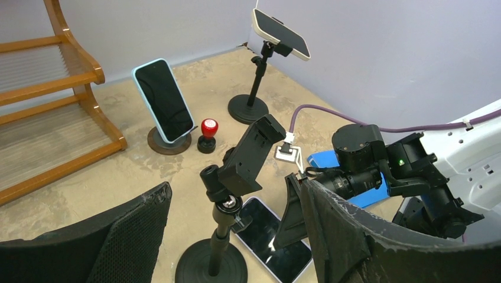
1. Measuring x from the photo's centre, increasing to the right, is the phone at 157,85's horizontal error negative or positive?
negative
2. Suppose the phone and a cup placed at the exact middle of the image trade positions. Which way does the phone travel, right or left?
right
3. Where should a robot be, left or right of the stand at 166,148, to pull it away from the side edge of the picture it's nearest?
right
